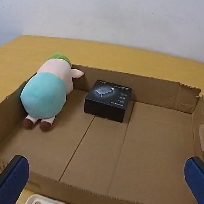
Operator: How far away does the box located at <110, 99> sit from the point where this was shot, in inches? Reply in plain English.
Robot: Seen from the camera, the box located at <110, 99> lies at a depth of 17.4 in.
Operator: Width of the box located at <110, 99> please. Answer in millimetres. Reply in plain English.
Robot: The box located at <110, 99> is approximately 101 mm in width.
